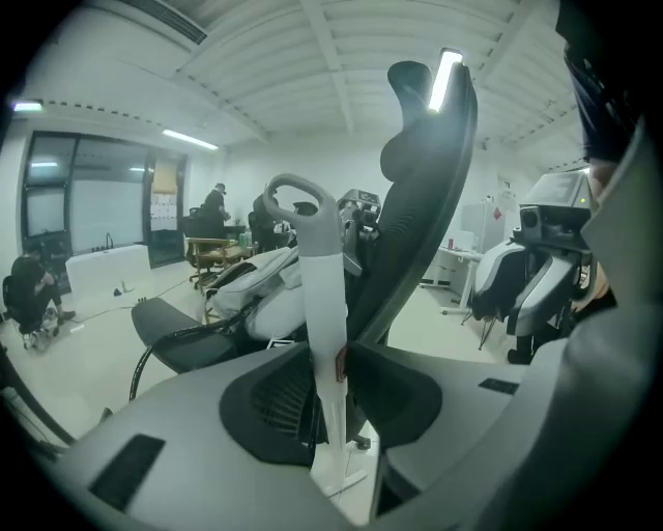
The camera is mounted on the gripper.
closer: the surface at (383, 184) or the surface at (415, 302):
The surface at (415, 302)
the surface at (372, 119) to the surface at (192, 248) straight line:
3.49 meters
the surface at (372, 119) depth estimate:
2.11 meters
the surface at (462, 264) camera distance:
2.05 meters
